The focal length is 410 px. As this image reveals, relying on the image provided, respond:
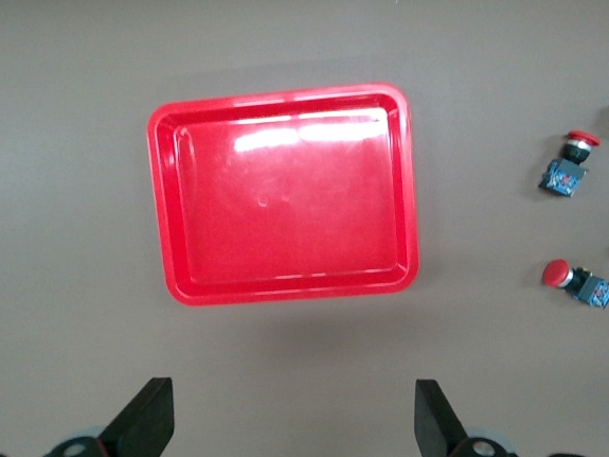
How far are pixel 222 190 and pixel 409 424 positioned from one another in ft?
1.380

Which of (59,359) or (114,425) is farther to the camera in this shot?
(59,359)

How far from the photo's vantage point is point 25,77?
22.21 inches

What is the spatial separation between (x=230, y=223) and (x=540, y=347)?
0.459 m

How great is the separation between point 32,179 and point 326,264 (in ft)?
1.391

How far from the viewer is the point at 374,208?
0.544m

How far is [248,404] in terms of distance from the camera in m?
0.592

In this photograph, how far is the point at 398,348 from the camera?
0.564 m

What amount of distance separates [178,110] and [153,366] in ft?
1.180

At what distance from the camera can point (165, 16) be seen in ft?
1.769

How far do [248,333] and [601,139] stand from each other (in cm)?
53.5

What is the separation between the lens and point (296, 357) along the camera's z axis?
57.8 centimetres

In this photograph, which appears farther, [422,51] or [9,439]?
[9,439]

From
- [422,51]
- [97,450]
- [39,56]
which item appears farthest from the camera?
[39,56]

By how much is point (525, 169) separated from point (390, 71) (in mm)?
218

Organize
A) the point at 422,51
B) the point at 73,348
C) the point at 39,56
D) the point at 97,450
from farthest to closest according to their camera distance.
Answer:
the point at 73,348 → the point at 39,56 → the point at 422,51 → the point at 97,450

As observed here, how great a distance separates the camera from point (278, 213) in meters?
0.555

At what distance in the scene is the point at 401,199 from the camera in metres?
0.519

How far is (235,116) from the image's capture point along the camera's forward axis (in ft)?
1.765

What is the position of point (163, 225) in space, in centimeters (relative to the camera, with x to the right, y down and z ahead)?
(-18.2, -0.4, 54.0)

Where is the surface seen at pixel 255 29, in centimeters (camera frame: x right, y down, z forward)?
(-6.2, -25.6, 53.1)

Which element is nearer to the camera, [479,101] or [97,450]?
[97,450]

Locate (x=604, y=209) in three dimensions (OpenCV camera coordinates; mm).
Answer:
(395, -25, 521)
